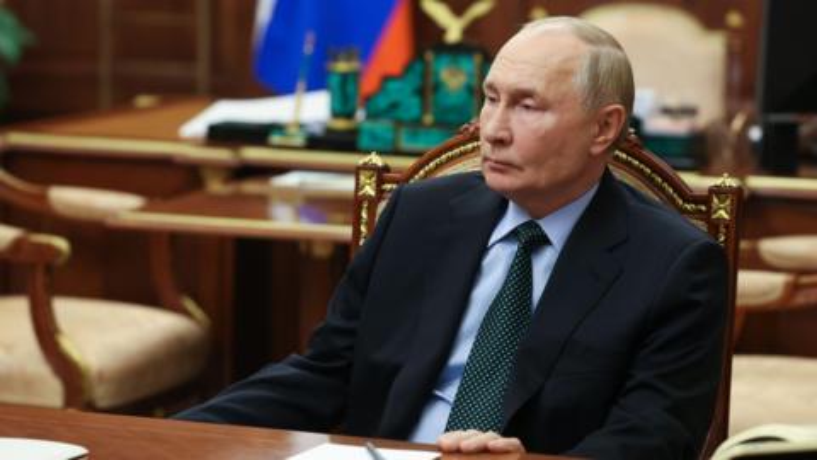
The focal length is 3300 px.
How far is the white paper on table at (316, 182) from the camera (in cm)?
892.5
